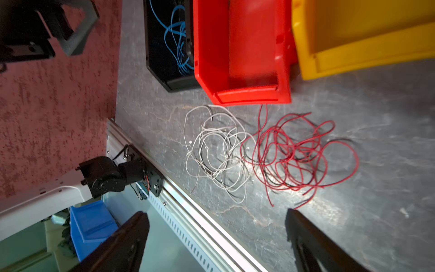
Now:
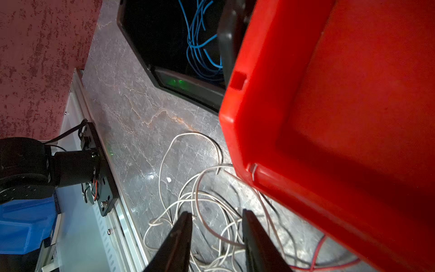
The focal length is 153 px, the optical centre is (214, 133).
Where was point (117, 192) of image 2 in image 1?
[163, 175]
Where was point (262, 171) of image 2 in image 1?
[219, 94]
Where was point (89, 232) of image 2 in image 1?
[150, 219]
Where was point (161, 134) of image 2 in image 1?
[178, 120]
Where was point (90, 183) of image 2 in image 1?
[143, 180]
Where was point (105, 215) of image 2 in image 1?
[158, 195]
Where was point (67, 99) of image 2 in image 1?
[106, 142]
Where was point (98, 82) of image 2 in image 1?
[129, 116]
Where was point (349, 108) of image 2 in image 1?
[247, 60]
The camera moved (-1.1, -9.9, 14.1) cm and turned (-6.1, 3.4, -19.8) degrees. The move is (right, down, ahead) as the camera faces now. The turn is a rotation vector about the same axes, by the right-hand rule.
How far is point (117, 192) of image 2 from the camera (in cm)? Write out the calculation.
In image 1: (163, 175)
Lens distortion: small
With the camera's turn undone = (163, 175) rotated by (6.1, -3.4, 19.8) degrees = (145, 138)
Parallax in y = 138 - 192 = -54 px
Pixels from centre = 138 - 133 = 5 px
Depth = (focal length * move down - pixels from centre * move ahead) / parallax = (153 * (-9.9) - 5 * 14.1) / (-54) = (-1514.7 - 70.5) / (-54) = -1585.2 / (-54) = 29.4 cm
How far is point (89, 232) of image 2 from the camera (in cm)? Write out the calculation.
In image 1: (150, 219)
Lens distortion: small, but non-square pixels can throw off triangulation
Depth ~ 35.9 cm
